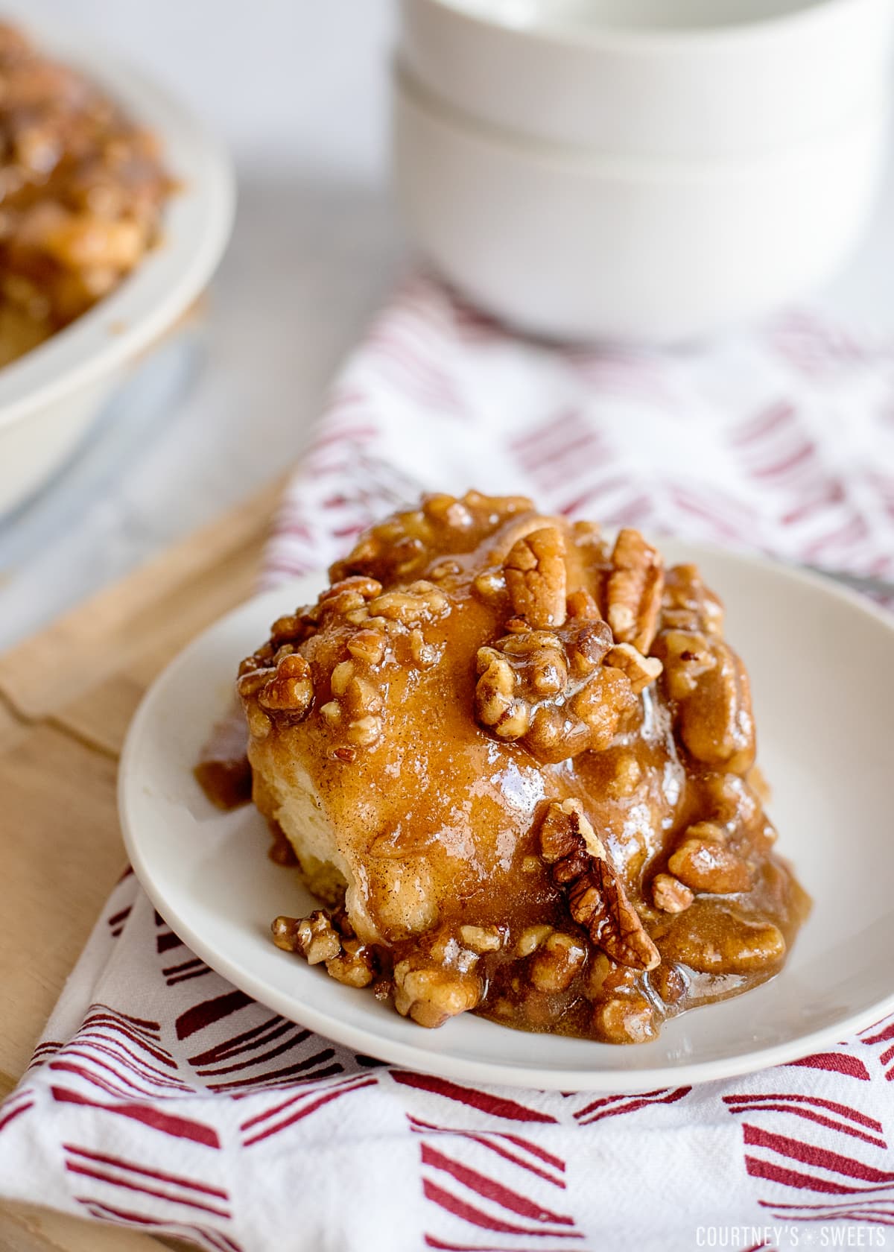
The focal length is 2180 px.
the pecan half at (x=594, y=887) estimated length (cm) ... 3.2
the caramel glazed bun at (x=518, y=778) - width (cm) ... 9.6
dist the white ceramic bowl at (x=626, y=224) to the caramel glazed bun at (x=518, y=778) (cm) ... 22.4
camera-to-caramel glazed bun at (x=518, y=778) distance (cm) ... 38.2
